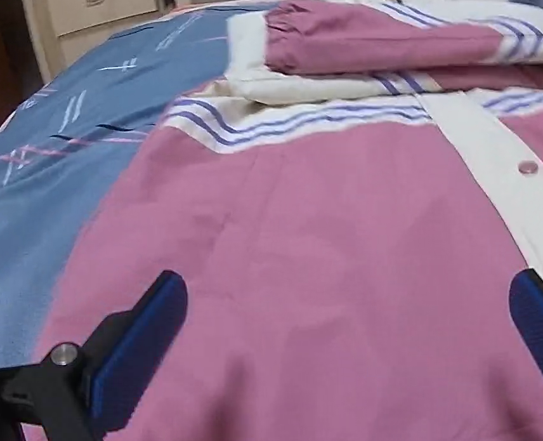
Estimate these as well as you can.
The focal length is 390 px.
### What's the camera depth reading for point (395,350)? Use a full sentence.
The estimated depth of point (395,350) from the camera is 0.148 metres.

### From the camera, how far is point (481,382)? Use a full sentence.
The estimated depth of point (481,382) from the camera is 0.130 metres.

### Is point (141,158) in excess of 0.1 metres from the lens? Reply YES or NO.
YES.

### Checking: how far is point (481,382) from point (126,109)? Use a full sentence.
Point (481,382) and point (126,109) are 0.397 metres apart.

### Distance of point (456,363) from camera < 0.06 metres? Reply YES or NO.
NO.

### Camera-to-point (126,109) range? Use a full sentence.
The distance from the camera to point (126,109) is 0.389 metres.

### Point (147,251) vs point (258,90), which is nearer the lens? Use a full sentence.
Of point (147,251) and point (258,90), nearest the camera position is point (147,251).

